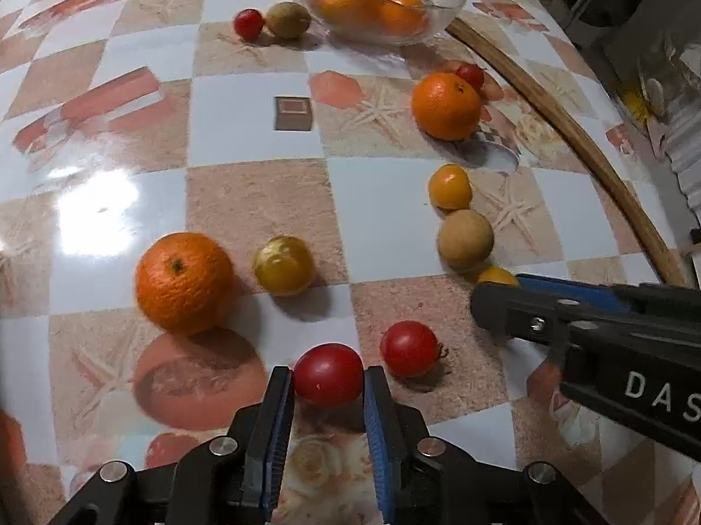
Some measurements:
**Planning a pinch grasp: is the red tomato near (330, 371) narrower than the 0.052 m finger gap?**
Yes

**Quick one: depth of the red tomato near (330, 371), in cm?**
11.5

